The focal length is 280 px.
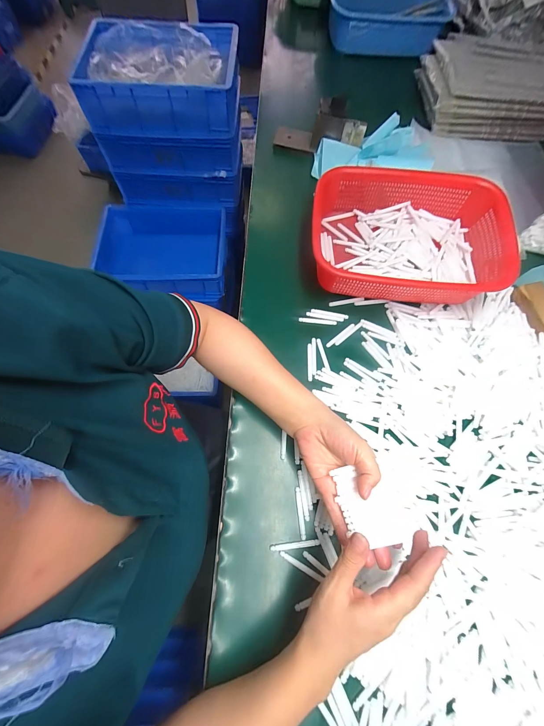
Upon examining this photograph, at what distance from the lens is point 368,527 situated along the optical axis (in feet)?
0.938

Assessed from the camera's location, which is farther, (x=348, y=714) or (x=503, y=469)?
(x=503, y=469)

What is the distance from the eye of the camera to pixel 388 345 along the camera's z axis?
441 millimetres

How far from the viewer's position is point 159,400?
0.272 m

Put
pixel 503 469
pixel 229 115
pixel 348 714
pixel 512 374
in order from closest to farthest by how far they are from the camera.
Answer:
pixel 348 714 → pixel 503 469 → pixel 512 374 → pixel 229 115

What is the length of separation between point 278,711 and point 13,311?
14.11 inches

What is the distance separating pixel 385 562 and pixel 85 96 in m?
1.168

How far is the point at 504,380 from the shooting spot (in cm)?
41.9

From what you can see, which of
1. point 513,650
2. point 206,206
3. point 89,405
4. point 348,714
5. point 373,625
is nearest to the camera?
point 89,405

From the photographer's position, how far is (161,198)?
0.961 m

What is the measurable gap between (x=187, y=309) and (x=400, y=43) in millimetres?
940

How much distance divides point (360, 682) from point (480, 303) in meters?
0.531

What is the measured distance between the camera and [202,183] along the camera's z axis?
3.063ft

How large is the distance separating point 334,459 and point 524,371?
33.6 cm

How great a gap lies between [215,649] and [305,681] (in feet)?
0.365

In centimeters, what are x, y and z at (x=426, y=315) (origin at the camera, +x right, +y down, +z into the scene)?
(24.0, -6.9, 46.0)

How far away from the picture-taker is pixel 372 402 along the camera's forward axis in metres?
0.397

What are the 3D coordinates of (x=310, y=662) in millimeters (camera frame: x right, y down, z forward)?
(32, 256, 220)

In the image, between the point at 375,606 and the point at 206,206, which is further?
the point at 206,206

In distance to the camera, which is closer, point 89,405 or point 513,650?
point 89,405

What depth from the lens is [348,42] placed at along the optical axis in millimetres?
765

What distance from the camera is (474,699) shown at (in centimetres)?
27.2

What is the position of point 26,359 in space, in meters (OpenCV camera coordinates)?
(-0.147, -0.001, 0.159)
